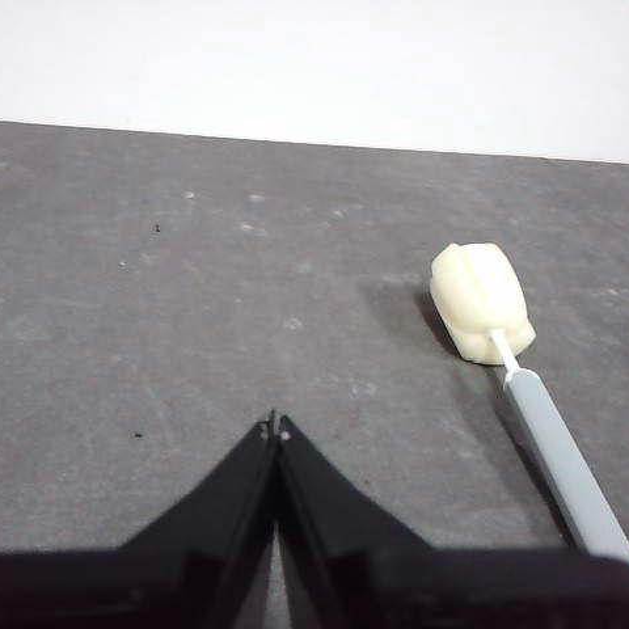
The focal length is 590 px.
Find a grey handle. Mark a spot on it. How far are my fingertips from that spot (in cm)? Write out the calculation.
Where the fingertips would meet: pixel (274, 435), depth ≈ 13.3 cm
Grey handle: pixel (583, 505), depth ≈ 26.3 cm
Ahead = object depth - fingertip depth = 26.3 - 13.3 = 13.0 cm
Right of the fingertips ≈ 13.6 cm
Down from the fingertips ≈ 5.7 cm
Straight-line distance = √(ahead² + right² + down²) = √(13.0² + 13.6² + 5.7²) = 19.7 cm
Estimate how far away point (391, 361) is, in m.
0.370
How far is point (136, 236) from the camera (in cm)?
47.4
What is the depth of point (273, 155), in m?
0.696
